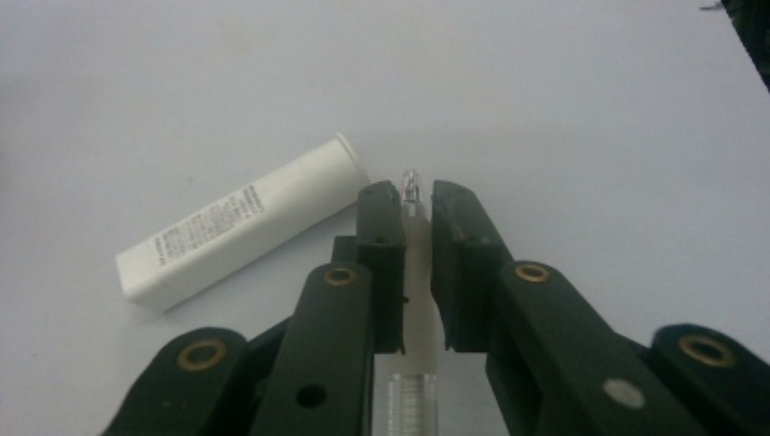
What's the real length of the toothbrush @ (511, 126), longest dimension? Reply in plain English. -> I'd need a view that shows the toothbrush, and this one doesn't.
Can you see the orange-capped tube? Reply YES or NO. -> NO
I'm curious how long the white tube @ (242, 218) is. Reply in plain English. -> The object referred to as the white tube @ (242, 218) is roughly 87 mm long.
